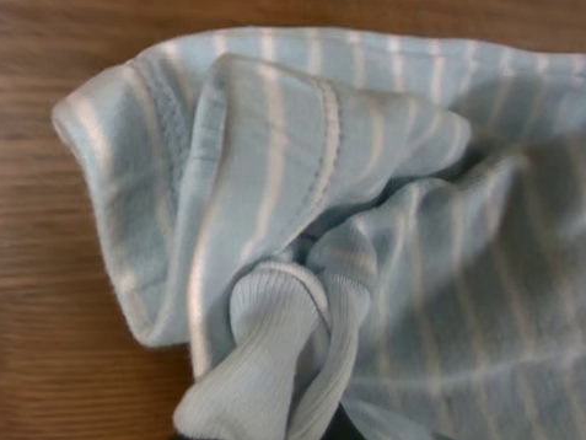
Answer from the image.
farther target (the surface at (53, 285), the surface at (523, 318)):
The surface at (523, 318).
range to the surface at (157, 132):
0.083 metres.
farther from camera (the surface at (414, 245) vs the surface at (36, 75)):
The surface at (414, 245).
